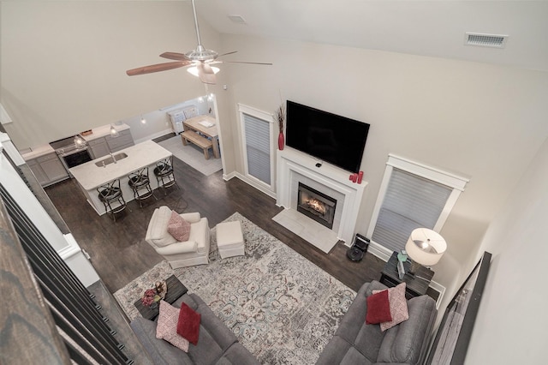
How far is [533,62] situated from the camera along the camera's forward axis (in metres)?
2.57

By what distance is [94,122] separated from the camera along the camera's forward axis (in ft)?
14.9

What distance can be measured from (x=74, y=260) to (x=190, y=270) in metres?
2.65

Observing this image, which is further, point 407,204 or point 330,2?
point 407,204

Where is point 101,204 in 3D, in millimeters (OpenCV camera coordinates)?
(-3993, 505, 6203)

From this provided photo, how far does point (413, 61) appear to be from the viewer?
3.34 meters

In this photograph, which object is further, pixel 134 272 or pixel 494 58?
pixel 134 272

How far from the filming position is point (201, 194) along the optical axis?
691 cm

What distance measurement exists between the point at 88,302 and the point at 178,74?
4.87 m

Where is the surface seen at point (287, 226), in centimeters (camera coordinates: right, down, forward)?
(29, 96, 586)

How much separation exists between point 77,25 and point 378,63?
14.1 ft

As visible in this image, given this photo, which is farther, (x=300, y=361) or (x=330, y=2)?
(x=300, y=361)

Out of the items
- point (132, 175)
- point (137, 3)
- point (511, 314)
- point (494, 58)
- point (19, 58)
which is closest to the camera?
point (511, 314)

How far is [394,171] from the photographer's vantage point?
4180 millimetres

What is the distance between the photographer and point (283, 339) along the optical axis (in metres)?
4.04

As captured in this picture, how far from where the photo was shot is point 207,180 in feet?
24.3

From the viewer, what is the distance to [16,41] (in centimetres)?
352

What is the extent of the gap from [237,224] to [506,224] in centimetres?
404

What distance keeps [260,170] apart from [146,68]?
4.30m

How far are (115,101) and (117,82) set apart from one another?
0.32 metres

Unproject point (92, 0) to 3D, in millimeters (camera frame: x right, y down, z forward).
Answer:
(-2610, -2623, 3863)

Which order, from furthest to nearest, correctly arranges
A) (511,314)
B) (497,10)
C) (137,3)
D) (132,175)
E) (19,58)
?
(132,175) → (137,3) → (19,58) → (497,10) → (511,314)

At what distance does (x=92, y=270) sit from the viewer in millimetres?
2684
